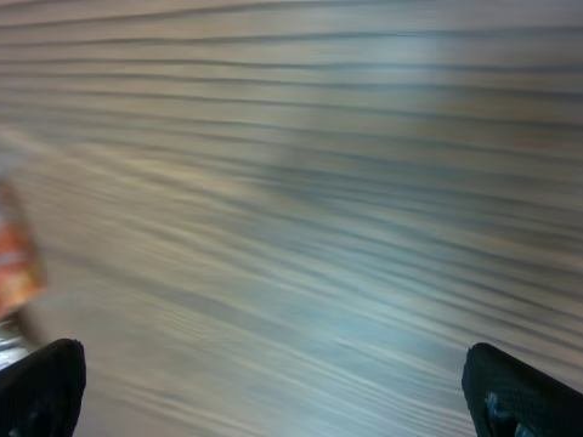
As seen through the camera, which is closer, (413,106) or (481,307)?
(413,106)

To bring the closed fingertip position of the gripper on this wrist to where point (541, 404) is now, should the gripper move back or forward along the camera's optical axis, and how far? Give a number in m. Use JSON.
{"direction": "back", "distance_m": 0.025}

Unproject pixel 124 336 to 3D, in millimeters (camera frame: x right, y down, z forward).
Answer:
(-107, 76, 249)

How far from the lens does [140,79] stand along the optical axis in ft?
0.539

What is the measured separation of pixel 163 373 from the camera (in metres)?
0.250

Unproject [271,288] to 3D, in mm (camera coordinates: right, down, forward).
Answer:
(-10, 33, 188)

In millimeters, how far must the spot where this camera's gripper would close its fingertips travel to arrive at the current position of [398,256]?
80

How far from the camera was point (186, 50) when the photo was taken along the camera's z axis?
0.152m

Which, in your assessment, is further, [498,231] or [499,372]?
[498,231]

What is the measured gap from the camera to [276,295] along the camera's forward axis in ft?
0.619

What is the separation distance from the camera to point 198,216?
0.607 feet

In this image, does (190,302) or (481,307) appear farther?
(190,302)

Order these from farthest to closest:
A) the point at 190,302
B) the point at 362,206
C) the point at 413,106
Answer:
the point at 190,302
the point at 362,206
the point at 413,106

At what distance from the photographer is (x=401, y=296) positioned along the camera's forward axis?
16.5cm

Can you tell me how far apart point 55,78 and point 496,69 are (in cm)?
18.4

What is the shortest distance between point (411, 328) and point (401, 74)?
0.103 meters

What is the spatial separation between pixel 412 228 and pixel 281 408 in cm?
13.6

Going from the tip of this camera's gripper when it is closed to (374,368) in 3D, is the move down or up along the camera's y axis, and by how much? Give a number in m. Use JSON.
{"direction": "down", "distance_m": 0.036}

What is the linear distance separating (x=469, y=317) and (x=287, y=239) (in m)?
0.080

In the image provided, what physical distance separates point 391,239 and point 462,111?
0.175 ft

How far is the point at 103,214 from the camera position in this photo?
207mm

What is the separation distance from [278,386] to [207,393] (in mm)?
55

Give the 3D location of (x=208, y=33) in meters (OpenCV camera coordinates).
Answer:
(-0.031, -0.069, 0.146)

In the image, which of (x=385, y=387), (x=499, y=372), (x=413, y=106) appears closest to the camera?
(x=499, y=372)

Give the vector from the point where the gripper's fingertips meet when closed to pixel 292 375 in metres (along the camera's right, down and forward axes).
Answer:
(0.004, 0.048, 0.113)

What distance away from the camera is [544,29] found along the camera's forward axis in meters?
0.112

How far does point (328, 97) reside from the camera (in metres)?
0.141
